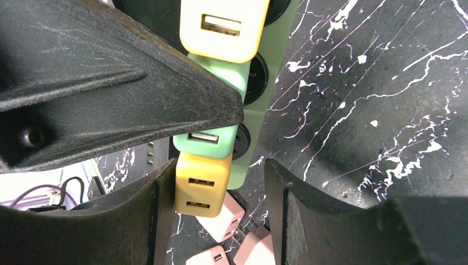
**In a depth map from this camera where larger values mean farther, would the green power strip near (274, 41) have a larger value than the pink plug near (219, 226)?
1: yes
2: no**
2

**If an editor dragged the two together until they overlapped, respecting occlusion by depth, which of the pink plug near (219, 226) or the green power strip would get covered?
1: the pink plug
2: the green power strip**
1

